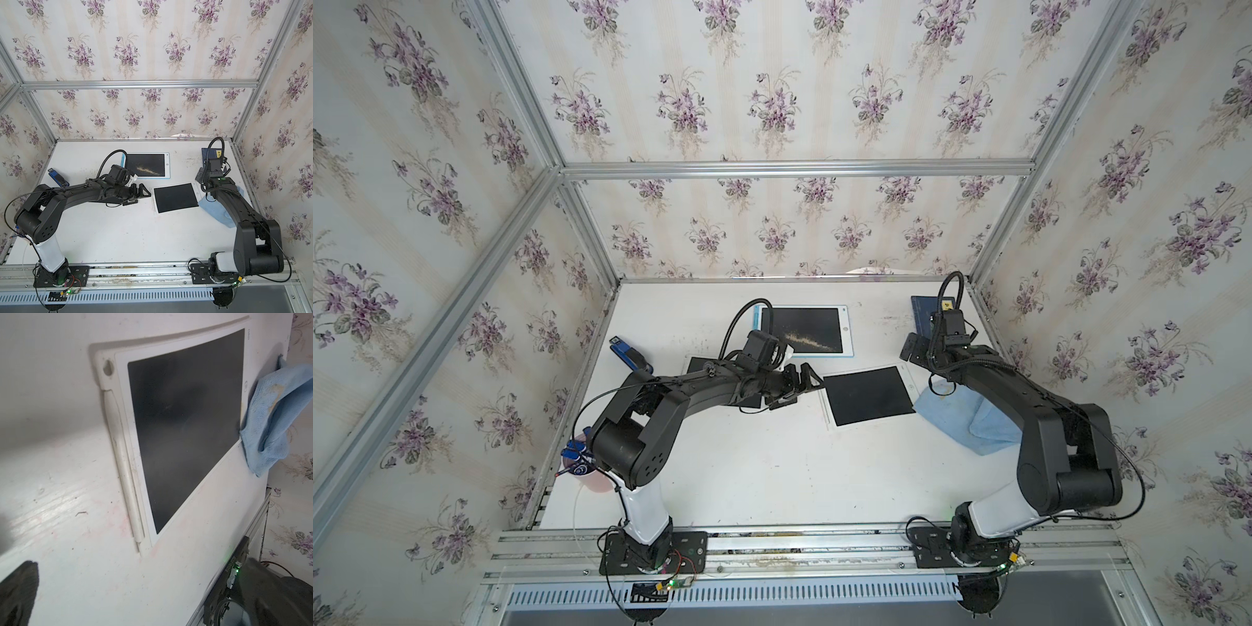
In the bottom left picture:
To line up with the white-framed drawing tablet at column 184, row 423, the gripper must shift right.
Lining my fingers up with the crumpled blue cloth at column 276, row 410 takes a sideways move of 11 inches right.
In my own camera frame, to point at the white-framed drawing tablet at column 184, row 423 I have to go up.
To be level with the crumpled blue cloth at column 276, row 410, the gripper must still advance 13 inches.
